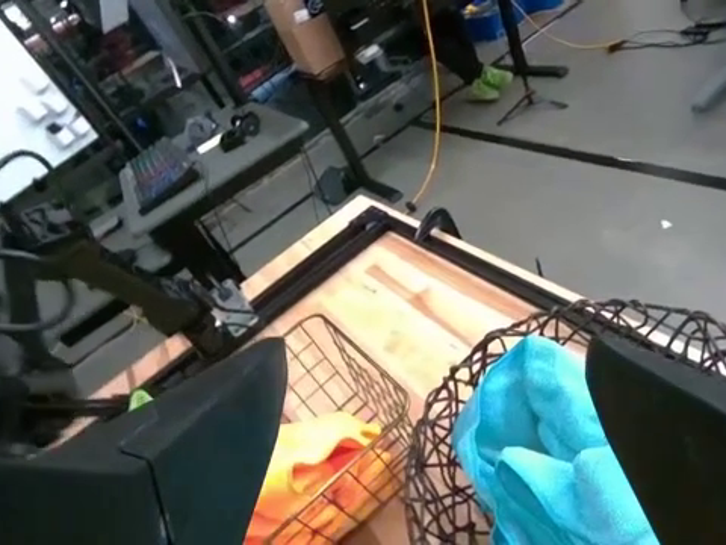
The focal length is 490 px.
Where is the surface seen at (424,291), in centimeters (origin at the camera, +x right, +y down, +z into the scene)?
(9.4, 2.9, 73.9)

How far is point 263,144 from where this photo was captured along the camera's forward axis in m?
1.154

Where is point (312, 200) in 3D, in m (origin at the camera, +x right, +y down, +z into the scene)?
(-0.315, -0.457, 3.143)

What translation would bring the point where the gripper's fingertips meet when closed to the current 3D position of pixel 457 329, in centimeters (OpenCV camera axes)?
(11.0, 5.8, 54.3)

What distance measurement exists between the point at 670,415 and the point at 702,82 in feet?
9.558

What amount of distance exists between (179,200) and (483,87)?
257.1 centimetres

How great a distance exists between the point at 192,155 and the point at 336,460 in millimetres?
1038

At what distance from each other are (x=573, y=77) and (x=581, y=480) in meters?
3.139

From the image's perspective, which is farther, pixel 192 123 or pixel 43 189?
pixel 43 189

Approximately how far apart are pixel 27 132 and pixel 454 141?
7.566ft

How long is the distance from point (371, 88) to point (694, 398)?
3776 millimetres

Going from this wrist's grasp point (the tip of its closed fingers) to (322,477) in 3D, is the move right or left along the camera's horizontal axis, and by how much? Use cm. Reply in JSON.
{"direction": "left", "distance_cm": 5.5}

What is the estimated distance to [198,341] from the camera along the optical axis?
32.47 inches

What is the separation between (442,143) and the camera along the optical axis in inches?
118.14

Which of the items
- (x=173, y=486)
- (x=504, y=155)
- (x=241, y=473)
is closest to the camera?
(x=173, y=486)

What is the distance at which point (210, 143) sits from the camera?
131.7 cm

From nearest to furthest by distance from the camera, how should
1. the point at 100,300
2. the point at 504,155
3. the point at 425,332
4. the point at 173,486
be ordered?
the point at 173,486 < the point at 425,332 < the point at 100,300 < the point at 504,155

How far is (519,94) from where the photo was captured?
306.7 cm

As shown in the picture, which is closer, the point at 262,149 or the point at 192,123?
the point at 262,149

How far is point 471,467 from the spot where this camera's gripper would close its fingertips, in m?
0.298

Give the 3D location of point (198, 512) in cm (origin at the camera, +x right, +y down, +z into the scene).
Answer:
(-2.3, 3.4, 7.1)

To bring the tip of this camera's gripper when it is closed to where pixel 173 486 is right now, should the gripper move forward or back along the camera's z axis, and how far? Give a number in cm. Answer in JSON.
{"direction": "back", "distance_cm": 4.4}

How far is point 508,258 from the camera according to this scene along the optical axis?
2010 millimetres

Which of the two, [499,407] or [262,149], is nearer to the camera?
[499,407]

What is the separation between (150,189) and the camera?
3.803 ft

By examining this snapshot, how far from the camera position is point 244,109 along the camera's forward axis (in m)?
1.393

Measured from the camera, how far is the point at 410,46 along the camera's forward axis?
3.180 meters
